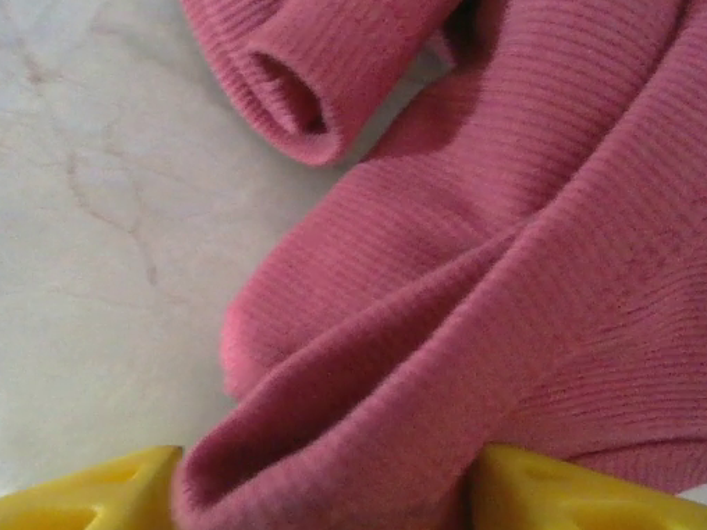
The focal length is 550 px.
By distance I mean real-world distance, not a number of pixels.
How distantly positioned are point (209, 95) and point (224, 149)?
0.52 inches

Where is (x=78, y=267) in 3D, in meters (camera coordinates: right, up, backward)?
(-0.054, -0.001, -0.104)

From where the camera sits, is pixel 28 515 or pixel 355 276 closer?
pixel 28 515

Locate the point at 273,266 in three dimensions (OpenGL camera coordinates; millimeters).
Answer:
(-14, 0, -96)

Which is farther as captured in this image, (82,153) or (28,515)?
(82,153)

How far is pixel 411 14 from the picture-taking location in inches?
3.74

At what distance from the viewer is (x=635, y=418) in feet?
0.331

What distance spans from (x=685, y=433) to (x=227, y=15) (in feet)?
0.382

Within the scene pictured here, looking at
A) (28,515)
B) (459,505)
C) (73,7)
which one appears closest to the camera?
(28,515)

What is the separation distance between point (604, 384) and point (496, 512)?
3.2 cm

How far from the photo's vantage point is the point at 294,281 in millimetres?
94

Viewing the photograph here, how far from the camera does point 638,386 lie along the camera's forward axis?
10.0 cm

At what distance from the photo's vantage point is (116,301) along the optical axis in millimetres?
104

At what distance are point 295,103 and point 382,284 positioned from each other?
0.039m

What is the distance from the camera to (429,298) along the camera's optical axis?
0.268 feet

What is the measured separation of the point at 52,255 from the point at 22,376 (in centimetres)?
2.4

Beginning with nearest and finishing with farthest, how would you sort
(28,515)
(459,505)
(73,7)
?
1. (28,515)
2. (459,505)
3. (73,7)

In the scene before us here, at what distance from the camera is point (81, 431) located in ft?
0.319

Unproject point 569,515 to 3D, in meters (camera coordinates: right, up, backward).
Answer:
(0.027, -0.032, -0.070)

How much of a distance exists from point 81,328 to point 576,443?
0.094m

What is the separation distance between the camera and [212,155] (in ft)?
0.373

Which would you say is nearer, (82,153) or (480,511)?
(480,511)

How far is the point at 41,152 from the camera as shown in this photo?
4.25 inches
